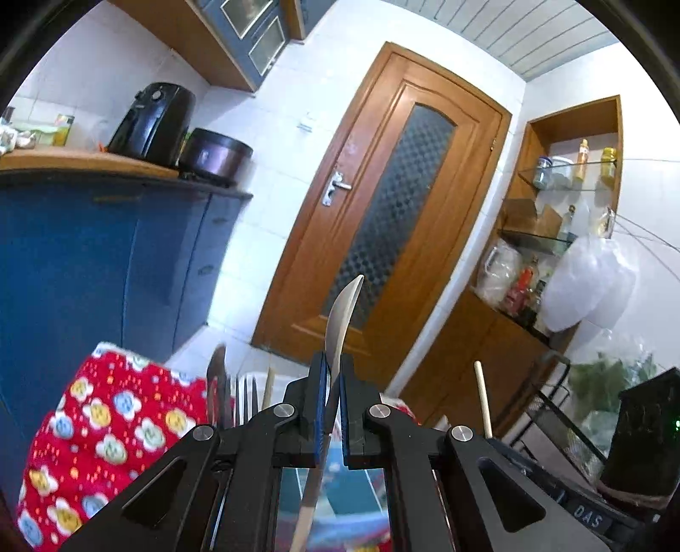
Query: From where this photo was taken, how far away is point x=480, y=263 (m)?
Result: 1.178 meters
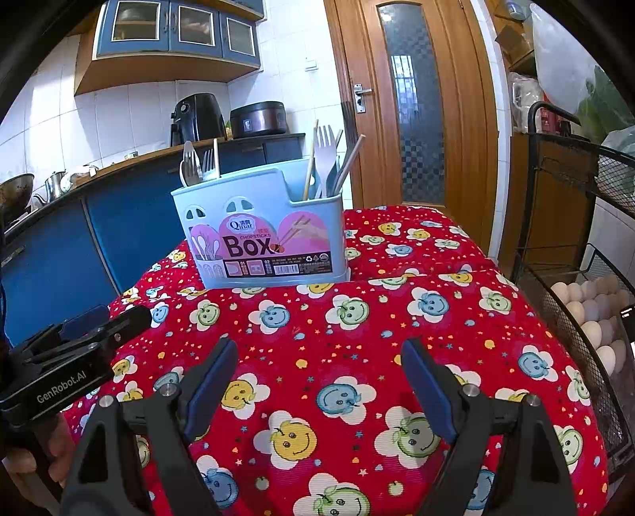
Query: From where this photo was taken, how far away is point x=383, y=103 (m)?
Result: 1.047 meters
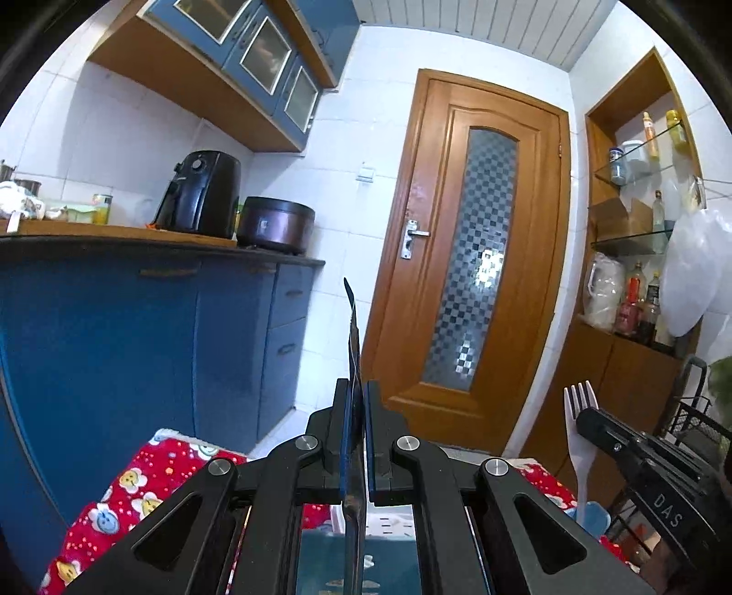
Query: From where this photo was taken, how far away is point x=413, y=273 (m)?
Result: 1.242 meters
